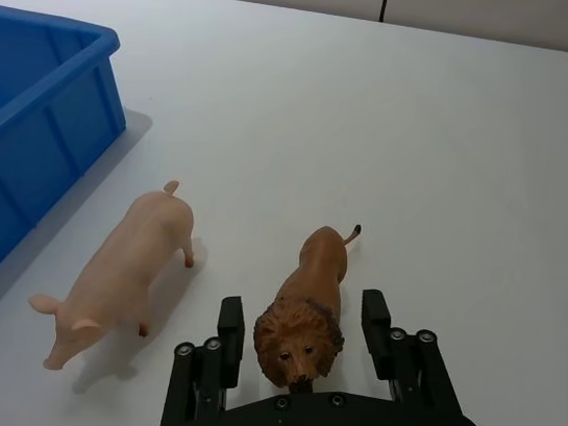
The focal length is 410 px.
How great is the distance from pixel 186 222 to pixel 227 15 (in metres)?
0.33

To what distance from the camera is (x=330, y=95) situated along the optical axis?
13.91 inches

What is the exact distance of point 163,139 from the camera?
0.31m

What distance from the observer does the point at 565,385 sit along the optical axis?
192 millimetres

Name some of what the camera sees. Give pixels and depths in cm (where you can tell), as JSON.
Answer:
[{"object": "bench", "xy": [480, 161], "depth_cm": 30.0}, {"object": "lion", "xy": [312, 270]}]

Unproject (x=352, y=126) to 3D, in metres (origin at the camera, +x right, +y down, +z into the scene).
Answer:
(0.055, -0.069, 0.325)

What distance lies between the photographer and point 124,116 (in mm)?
325

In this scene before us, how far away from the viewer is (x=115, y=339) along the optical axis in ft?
0.67

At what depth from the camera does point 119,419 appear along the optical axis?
0.587 ft

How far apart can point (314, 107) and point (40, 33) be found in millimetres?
205

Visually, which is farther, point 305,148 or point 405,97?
point 405,97

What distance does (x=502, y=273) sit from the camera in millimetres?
235

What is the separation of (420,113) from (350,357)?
0.22 metres

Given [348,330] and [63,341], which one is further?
[348,330]

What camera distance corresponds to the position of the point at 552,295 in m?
0.23

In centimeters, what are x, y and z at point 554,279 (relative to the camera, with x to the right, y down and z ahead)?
(15.6, 3.9, 23.3)

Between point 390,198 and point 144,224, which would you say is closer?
point 144,224

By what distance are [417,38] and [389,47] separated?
3.9 cm
